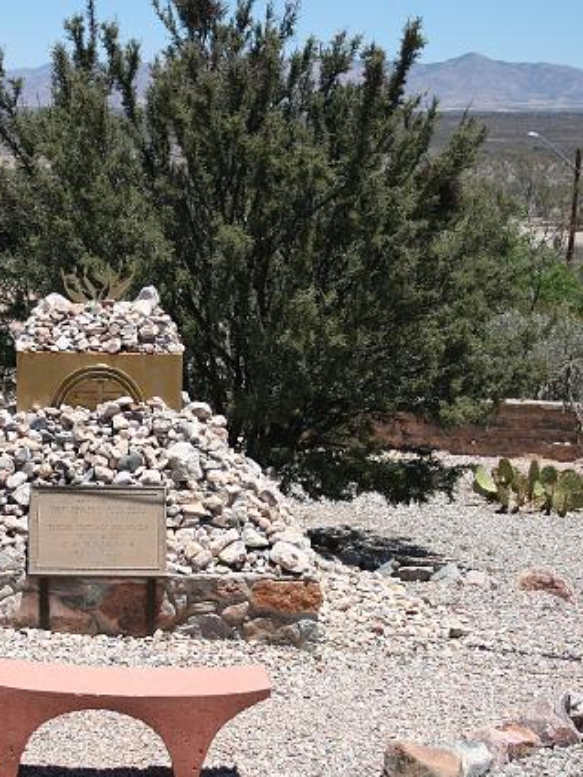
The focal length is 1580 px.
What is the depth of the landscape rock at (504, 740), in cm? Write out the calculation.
Edge pixels: (468, 735), (540, 747)
Physical span ≈ 30.9 cm
Span in pixels = √((540 - 468)² + (747 - 735)²) = 73 px
Depth = focal length × physical span / span in pixels = 1580 × 30.9 / 73 = 668.8 cm
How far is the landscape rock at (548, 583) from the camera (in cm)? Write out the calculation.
Edge pixels: (517, 580), (573, 593)
Physical span ≈ 37.5 cm
Span in pixels = √((573 - 517)² + (593 - 580)²) = 57 px
Depth = focal length × physical span / span in pixels = 1580 × 37.5 / 57 = 1039.5 cm
